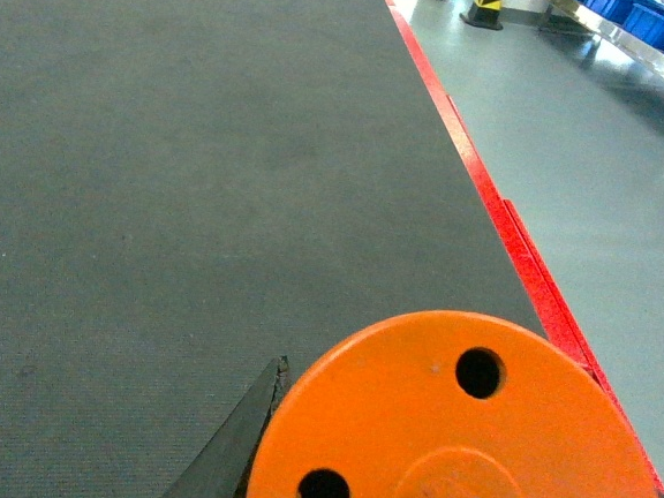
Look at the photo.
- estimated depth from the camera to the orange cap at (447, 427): 6.5 cm
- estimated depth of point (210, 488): 6.3 cm
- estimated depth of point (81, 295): 32.9 cm
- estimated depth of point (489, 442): 6.5 cm
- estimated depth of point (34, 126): 47.4 cm
